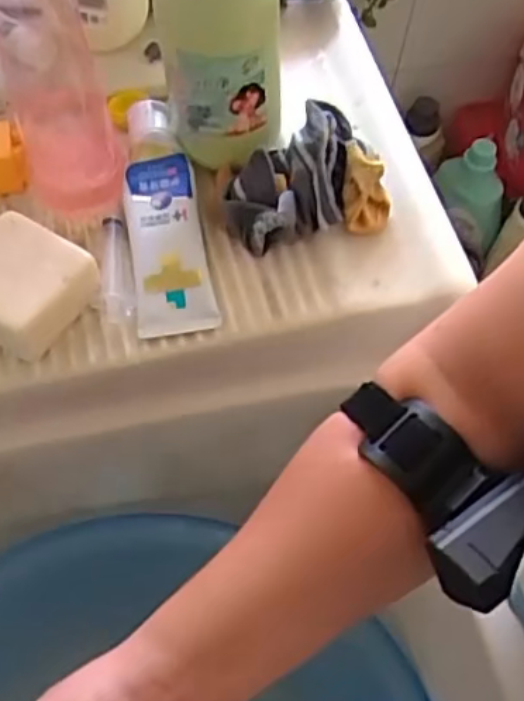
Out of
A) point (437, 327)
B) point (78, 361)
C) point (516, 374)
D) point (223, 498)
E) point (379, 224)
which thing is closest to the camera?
point (516, 374)

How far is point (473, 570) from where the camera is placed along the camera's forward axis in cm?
30.9

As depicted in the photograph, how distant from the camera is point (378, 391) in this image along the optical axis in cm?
36.2

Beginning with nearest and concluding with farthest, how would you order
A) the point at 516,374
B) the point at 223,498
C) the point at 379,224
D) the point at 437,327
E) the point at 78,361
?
1. the point at 516,374
2. the point at 437,327
3. the point at 78,361
4. the point at 379,224
5. the point at 223,498

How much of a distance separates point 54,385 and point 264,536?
0.172 metres

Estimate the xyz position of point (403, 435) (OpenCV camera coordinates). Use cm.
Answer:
(6.2, 3.7, 34.1)

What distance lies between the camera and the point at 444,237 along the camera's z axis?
0.493m

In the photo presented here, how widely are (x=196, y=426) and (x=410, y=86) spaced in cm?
134.8

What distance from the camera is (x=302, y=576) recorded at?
33.7 cm

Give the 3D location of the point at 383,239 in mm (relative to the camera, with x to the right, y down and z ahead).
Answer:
(76, -69, 493)

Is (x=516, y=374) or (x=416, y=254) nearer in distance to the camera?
(x=516, y=374)

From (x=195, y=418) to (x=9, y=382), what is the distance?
0.118 m

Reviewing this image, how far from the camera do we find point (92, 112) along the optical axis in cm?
52.6

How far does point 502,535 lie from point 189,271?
24.2cm

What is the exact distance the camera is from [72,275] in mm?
442

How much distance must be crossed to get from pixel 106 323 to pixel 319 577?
20.3cm

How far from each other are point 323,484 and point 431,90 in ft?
4.963

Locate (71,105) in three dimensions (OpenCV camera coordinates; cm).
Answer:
(-12.6, -16.2, 52.5)

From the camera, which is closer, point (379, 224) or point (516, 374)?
point (516, 374)

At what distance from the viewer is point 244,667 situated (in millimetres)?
340

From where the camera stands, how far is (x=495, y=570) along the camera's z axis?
1.007 feet

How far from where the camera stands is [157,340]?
45.6 centimetres

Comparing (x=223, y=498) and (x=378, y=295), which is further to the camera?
(x=223, y=498)
